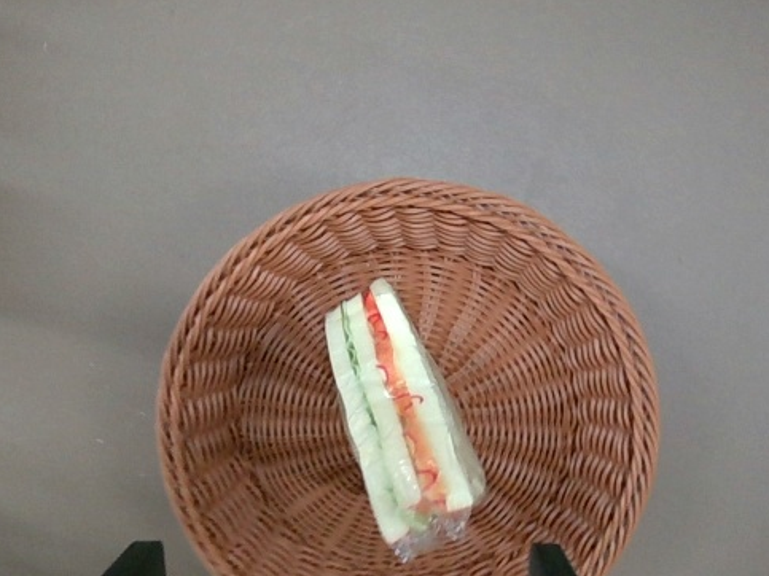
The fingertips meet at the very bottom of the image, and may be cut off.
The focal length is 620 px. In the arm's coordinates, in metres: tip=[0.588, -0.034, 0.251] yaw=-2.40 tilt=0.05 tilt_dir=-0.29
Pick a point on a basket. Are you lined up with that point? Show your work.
Basket: at (250, 443)
Where the gripper would land: (378, 421)
Gap right in the image ≈ -0.090 m
Gap up in the image ≈ -0.037 m
Image right, in the arm's axes = (cos(yaw), sin(yaw)) = (cos(-2.40), sin(-2.40)) = (-0.737, -0.675)
Image up, in the arm's axes = (-sin(yaw), cos(yaw)) = (0.675, -0.737)
Move = gap right × image right + gap up × image up = -0.090 × (-0.737, -0.675) + (-0.037) × (0.675, -0.737) = (0.041, 0.088) m
New position = tip + move = (0.588, -0.034) + (0.041, 0.088) = (0.629, 0.054) m
Length of the move = √(0.041² + 0.088²) = 0.097 m
Lined up (within 0.02 m)? 0.097 ≥ 0.02, so no
